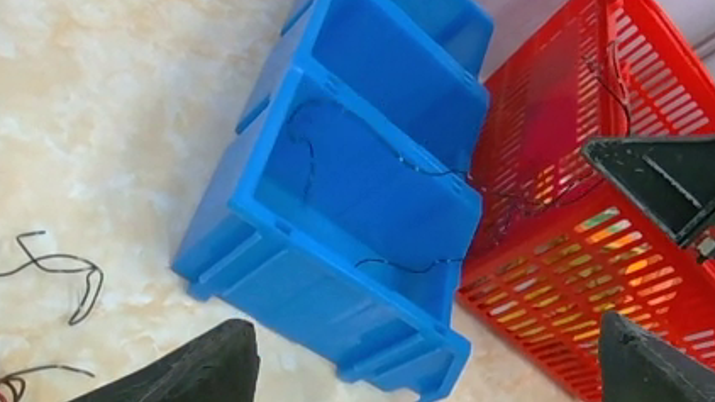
Is the red basket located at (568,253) positioned to the left or right of the gripper in this frame? Reply in plain English.
Answer: It's right for the red basket.
Is the blue bin located at (331,229) less than 30 centimeters away from the gripper tips or not? Yes or no?
Answer: no
How far into the scene is the red basket, counting from the camera? No need to be exact. Reply in plain English.
Answer: About 58 centimeters.
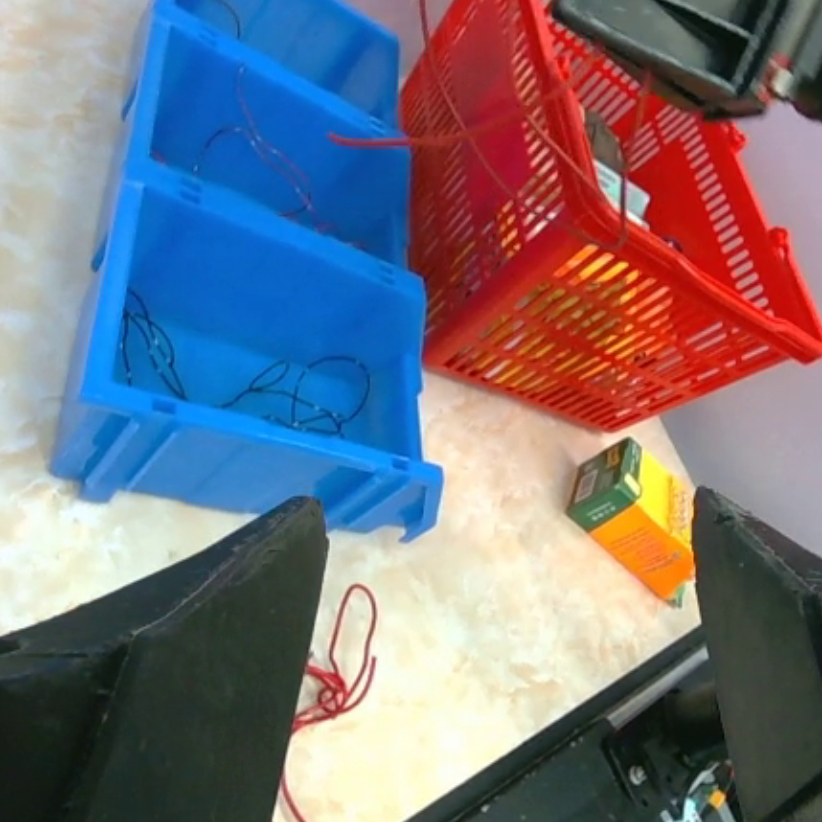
Is the blue bin located at (246,370) positioned to the left or right of the gripper in this frame? Reply in plain English.
Answer: It's left for the blue bin located at (246,370).
How far into the scene is the blue bin located at (246,370), counting from the camera? No need to be exact. Reply in plain English.
Answer: About 53 centimeters.
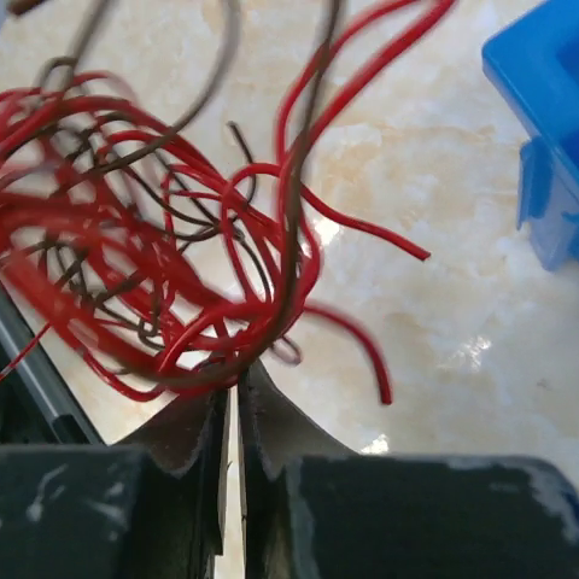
Is the blue bin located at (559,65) positioned to the left or right of the gripper in this frame? Reply in plain English.
Answer: It's right for the blue bin.
How far into the scene is the blue bin, counting from the camera? No need to be exact. Reply in plain English.
Answer: About 10 centimeters.
